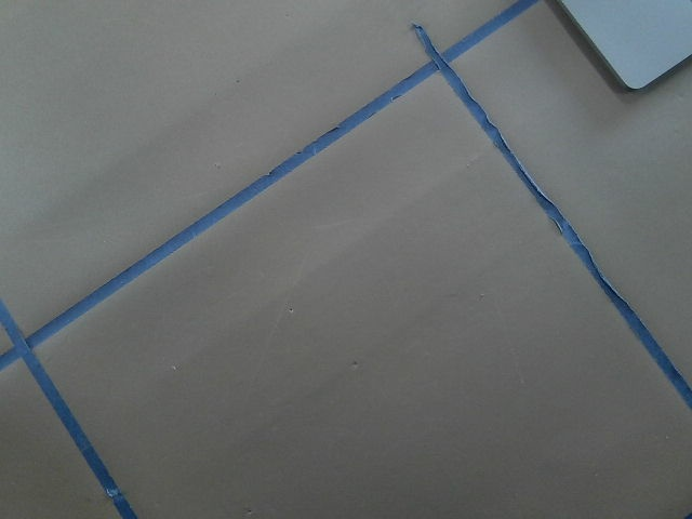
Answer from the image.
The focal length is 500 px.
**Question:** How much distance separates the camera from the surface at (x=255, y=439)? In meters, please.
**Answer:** 0.383

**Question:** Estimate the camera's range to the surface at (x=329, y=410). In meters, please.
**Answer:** 0.383

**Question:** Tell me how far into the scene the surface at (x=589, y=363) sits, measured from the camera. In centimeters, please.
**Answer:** 38.2

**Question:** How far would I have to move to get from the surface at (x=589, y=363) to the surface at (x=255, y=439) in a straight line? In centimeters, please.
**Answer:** 26.0

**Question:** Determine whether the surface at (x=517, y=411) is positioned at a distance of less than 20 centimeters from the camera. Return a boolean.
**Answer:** false

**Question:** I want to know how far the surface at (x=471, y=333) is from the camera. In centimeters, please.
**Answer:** 38.6

